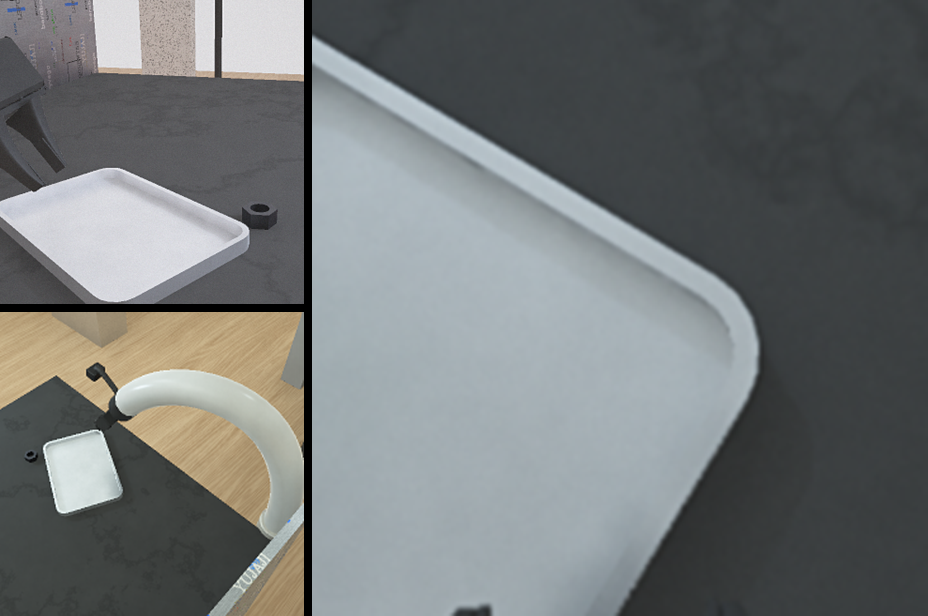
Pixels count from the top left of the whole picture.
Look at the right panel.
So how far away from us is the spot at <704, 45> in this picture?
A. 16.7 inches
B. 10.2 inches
B
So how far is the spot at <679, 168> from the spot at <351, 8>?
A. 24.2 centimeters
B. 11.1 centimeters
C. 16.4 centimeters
B
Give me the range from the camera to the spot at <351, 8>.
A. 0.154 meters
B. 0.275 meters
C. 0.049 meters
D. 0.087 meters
B
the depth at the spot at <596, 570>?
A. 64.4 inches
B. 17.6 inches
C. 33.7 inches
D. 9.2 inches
D
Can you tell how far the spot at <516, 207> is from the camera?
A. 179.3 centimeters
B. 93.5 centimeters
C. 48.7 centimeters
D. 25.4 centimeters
D
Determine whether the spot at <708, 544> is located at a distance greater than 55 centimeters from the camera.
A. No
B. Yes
A
